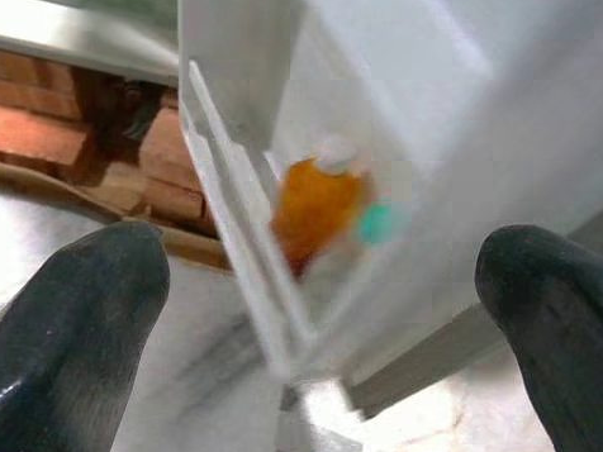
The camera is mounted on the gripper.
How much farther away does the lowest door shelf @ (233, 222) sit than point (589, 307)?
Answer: Approximately 387 mm.
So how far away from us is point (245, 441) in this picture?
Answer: Approximately 739 mm.
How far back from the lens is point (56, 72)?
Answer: Approximately 771 mm.
